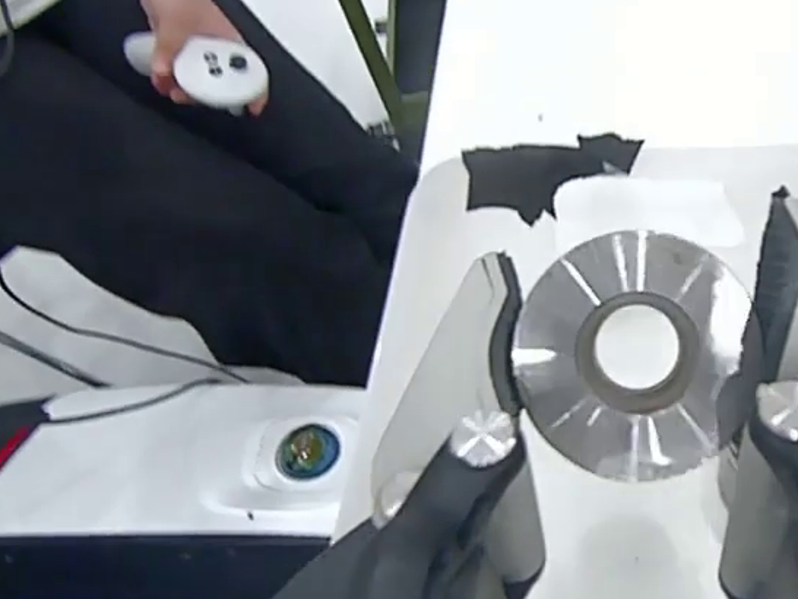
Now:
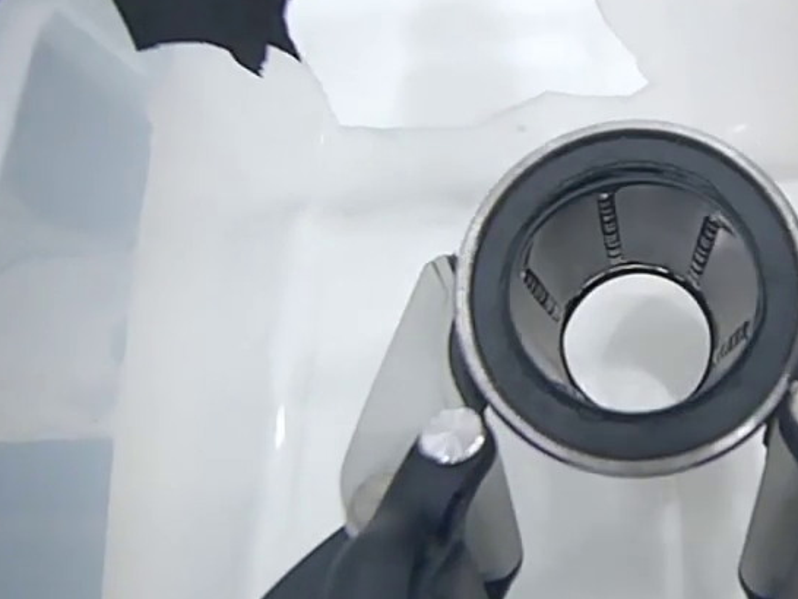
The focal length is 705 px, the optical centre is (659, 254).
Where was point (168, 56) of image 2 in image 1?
[476, 221]
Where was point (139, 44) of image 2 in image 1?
[464, 213]
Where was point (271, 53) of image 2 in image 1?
[534, 221]
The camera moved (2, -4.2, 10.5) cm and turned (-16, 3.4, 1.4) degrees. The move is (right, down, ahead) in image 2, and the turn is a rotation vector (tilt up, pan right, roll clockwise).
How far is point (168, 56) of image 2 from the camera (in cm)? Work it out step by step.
Match in image 1: (476, 221)
Lens distortion: small
Corrected for the turn = (476, 221) rotated by (16, -3.4, -1.4) degrees = (416, 19)
Shift in x = 416 − 168 = 248 px
Pixels from centre = 416 − 659 = -243 px
Depth = (focal length × move right − pixels from centre × move ahead) / shift = (705 × 2 − (-243) × 10.5) / 248 = (1410 − (-2551.5)) / 248 = 3961.5 / 248 = 16.0 cm
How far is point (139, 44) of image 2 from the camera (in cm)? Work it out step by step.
Match in image 1: (464, 213)
Lens distortion: too large to triangulate
Depth by eye ≈ 14.9 cm
